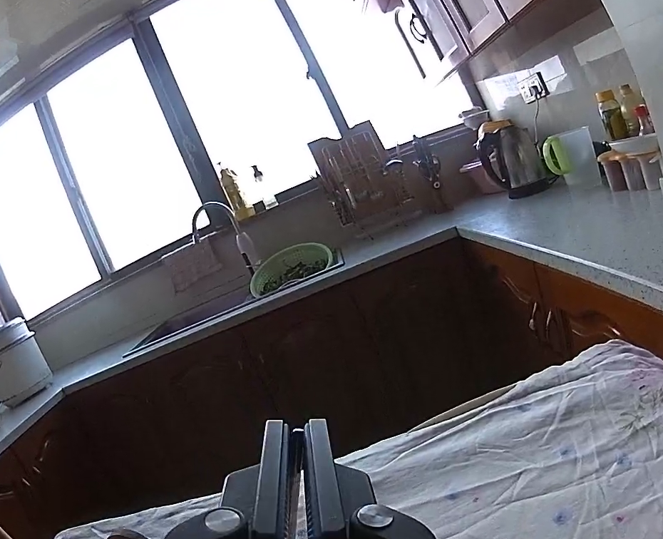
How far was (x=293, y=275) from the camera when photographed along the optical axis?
1526mm

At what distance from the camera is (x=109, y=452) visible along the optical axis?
134.8cm

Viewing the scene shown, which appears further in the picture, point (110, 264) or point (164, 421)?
point (110, 264)

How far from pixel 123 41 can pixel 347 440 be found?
2.10 metres

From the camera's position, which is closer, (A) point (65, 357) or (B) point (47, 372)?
(B) point (47, 372)

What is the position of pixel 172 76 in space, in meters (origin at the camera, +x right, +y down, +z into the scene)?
(-0.740, -0.959, 1.893)

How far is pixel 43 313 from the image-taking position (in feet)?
6.36

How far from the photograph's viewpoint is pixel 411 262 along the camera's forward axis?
4.134 feet

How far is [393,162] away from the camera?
5.096 feet

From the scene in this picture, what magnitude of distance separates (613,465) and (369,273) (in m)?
1.01

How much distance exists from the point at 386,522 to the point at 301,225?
171.9 centimetres

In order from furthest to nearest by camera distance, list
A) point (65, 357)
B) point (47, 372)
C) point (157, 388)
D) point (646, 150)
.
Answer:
point (65, 357) > point (47, 372) > point (157, 388) > point (646, 150)

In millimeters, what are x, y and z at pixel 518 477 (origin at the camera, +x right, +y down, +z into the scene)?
(163, 170, 318)

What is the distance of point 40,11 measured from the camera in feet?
4.49

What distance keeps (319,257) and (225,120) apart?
34.00 inches

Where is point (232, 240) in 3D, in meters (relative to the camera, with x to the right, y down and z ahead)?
(-0.409, -0.123, 1.791)

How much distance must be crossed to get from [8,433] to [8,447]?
6.0 cm

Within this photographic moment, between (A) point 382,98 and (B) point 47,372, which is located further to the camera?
(A) point 382,98

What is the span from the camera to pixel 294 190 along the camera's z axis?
1852 mm

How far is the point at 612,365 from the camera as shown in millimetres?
396

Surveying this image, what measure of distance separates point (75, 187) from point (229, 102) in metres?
0.90

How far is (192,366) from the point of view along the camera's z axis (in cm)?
130.4

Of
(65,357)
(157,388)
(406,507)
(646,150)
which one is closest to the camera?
(406,507)
